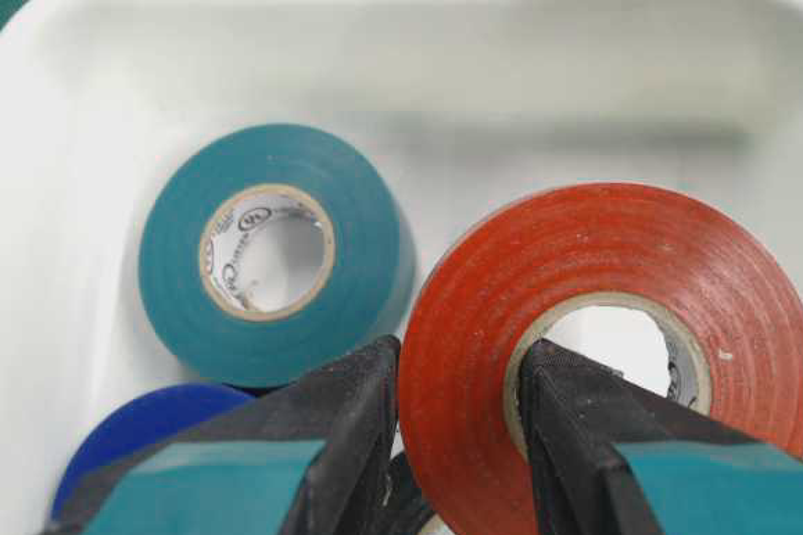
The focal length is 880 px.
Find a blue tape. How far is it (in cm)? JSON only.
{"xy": [362, 301], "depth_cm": 20.7}
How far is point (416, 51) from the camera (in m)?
0.226
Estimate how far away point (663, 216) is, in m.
0.141
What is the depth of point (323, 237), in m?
0.231
